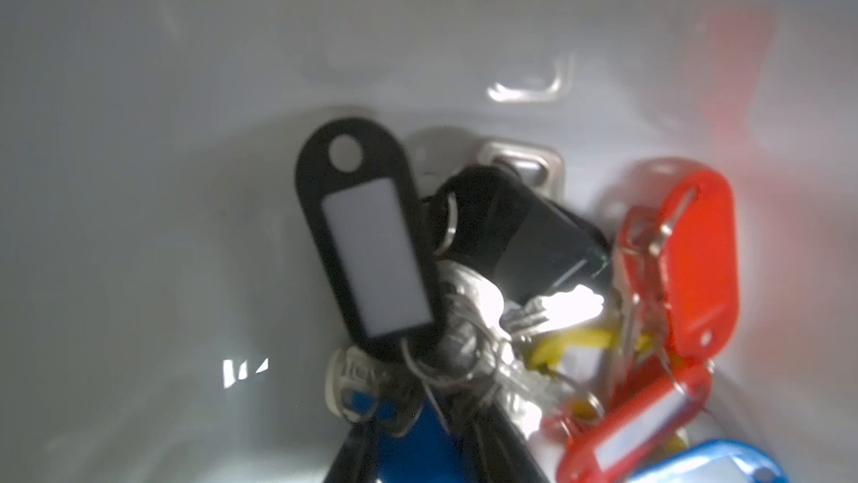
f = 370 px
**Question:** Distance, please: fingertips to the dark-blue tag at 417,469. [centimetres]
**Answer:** approx 1.1cm

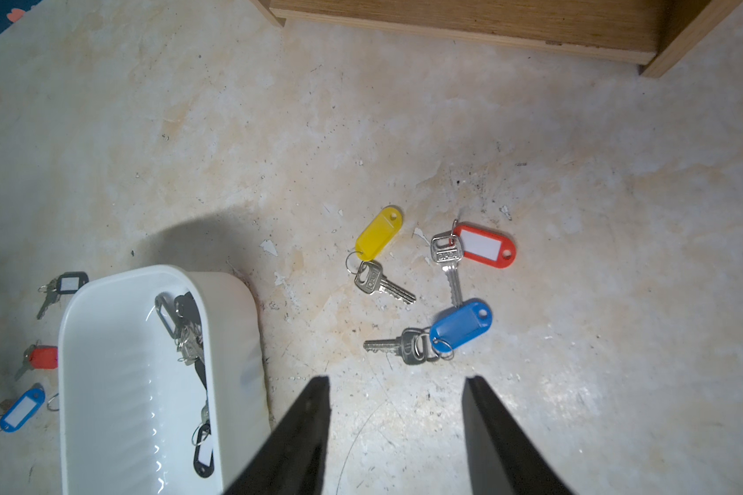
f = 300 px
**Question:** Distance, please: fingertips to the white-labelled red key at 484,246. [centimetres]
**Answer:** approx 14.9cm

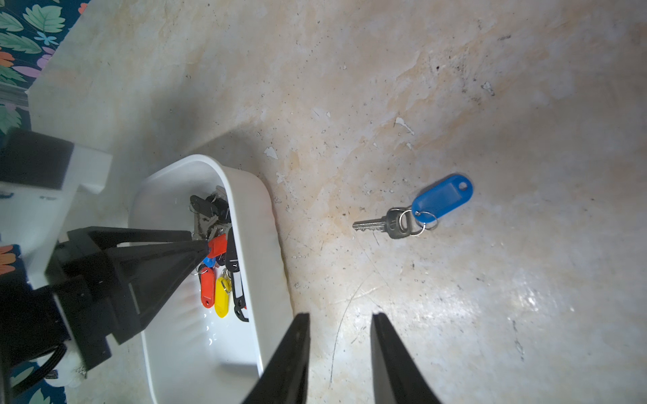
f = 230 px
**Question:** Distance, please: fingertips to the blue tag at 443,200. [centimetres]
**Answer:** approx 13.0cm

